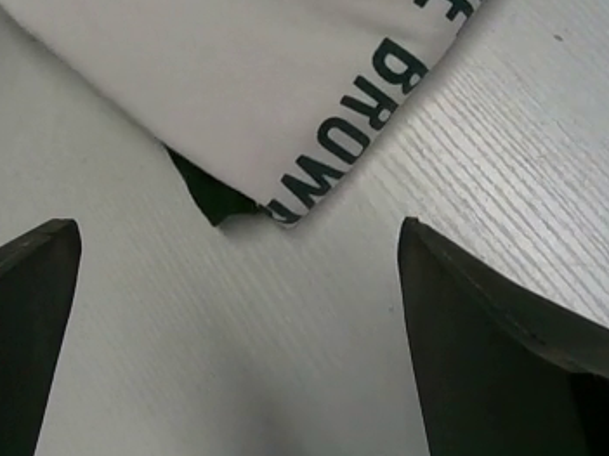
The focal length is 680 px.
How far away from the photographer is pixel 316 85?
24.6 centimetres

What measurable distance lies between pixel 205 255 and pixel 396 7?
5.05 inches

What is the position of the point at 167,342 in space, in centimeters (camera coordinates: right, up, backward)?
(-5.9, -4.8, -29.2)

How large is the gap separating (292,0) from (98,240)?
0.138 meters

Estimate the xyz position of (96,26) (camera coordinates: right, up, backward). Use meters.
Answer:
(-0.082, 0.079, -0.258)

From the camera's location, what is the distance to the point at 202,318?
0.289m

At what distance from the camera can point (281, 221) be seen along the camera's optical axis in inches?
10.38

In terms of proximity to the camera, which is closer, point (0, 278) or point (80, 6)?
point (0, 278)

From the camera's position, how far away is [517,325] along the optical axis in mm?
92

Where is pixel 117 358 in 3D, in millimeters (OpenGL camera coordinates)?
(-82, -56, -297)

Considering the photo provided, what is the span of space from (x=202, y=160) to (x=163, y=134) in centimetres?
1.9

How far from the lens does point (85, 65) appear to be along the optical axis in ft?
0.858

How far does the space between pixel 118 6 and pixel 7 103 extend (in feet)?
0.333

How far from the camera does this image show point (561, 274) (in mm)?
256

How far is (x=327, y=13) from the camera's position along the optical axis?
246 millimetres

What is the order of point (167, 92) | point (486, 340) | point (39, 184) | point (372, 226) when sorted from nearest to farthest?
point (486, 340) → point (167, 92) → point (372, 226) → point (39, 184)

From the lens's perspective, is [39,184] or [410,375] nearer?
[410,375]

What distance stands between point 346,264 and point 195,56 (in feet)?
0.331

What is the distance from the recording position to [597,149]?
256mm

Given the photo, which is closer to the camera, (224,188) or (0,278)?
(0,278)

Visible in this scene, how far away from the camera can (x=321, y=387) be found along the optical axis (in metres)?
0.275

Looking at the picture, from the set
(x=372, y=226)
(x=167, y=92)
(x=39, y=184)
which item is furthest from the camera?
(x=39, y=184)
